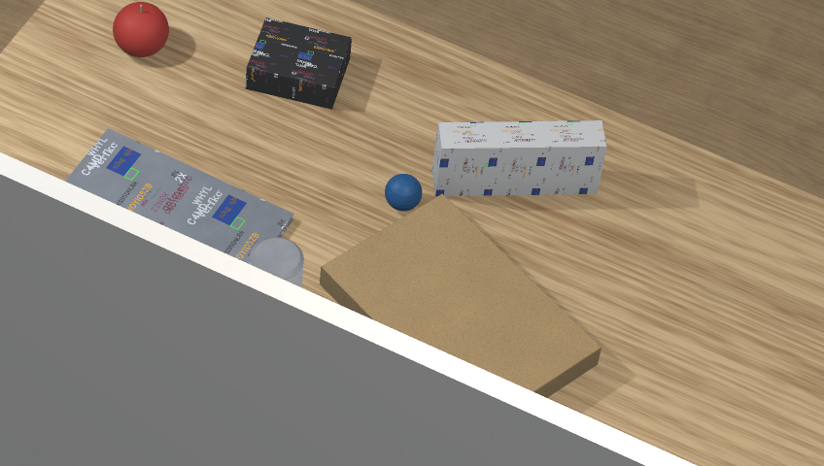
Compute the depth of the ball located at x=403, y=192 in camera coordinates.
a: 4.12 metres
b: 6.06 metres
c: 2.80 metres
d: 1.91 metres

c: 2.80 metres

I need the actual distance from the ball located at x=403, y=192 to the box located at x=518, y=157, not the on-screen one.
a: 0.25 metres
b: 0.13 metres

b: 0.13 metres

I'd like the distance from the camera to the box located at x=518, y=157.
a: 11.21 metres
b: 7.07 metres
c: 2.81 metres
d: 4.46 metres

c: 2.81 metres

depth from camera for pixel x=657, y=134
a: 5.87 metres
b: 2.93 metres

b: 2.93 metres

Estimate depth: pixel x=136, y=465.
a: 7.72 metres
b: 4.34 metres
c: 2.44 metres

c: 2.44 metres

